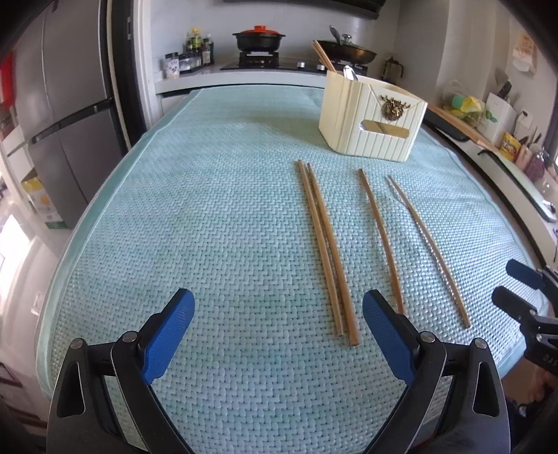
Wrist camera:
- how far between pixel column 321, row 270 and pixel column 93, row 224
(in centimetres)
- Just about 27.1 centimetres.
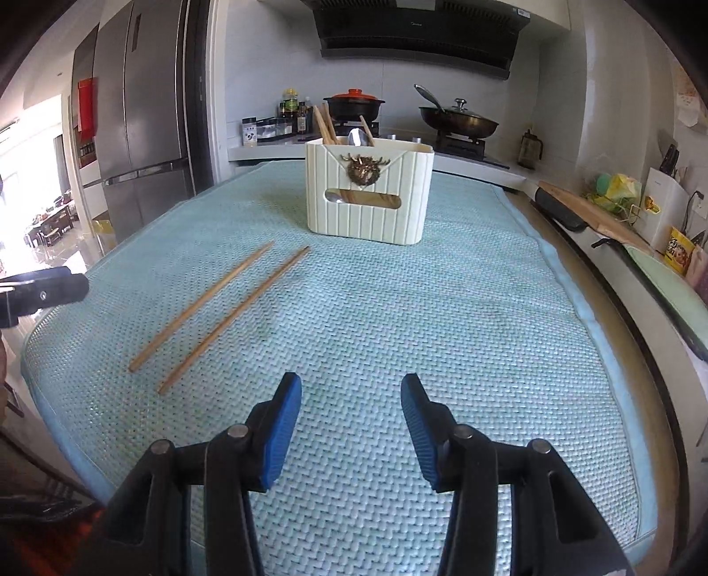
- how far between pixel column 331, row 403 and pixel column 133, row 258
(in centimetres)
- Just about 38.7 centimetres.
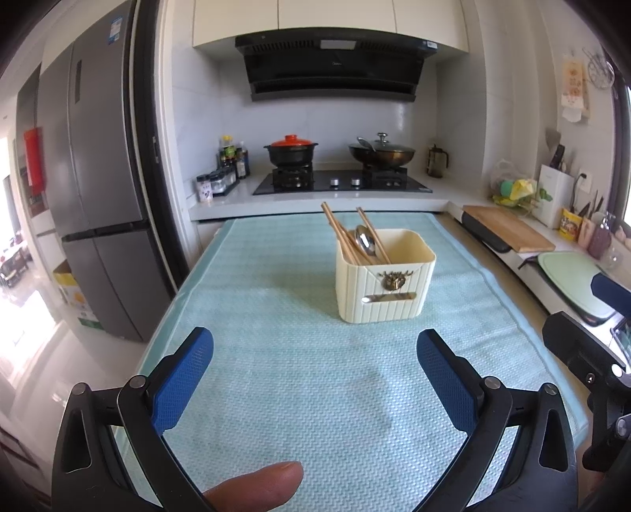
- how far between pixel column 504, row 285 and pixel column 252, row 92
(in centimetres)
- Just about 134.8 centimetres.
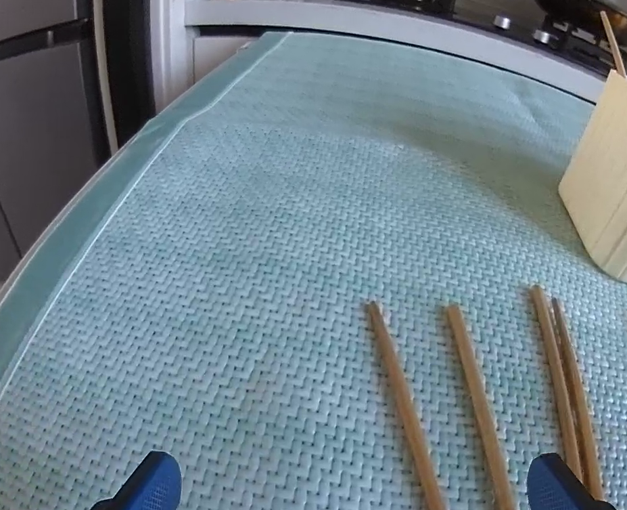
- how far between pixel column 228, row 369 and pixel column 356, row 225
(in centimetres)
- Just about 12.1 centimetres.
